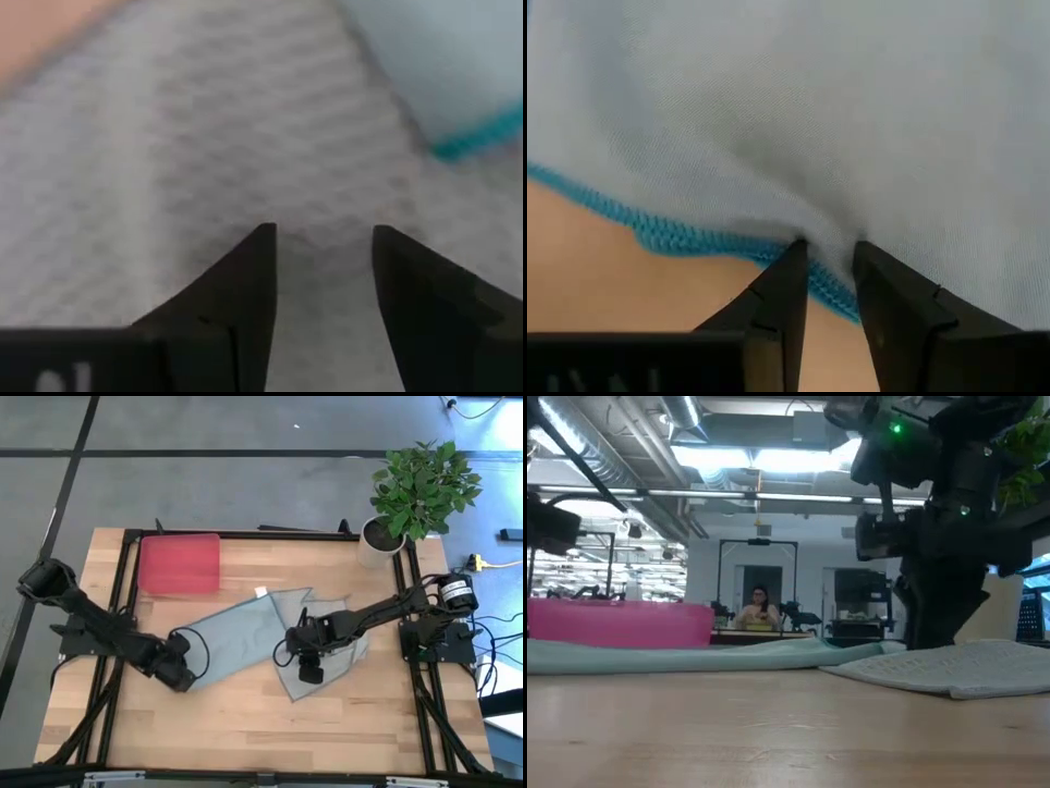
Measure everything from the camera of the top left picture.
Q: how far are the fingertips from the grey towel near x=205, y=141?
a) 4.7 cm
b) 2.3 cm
a
